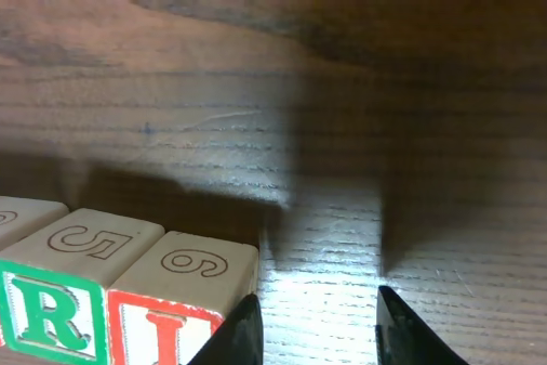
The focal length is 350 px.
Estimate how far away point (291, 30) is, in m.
0.085
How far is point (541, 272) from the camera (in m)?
0.098
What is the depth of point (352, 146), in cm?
9.3
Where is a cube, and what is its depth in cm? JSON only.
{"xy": [54, 272], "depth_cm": 8.4}
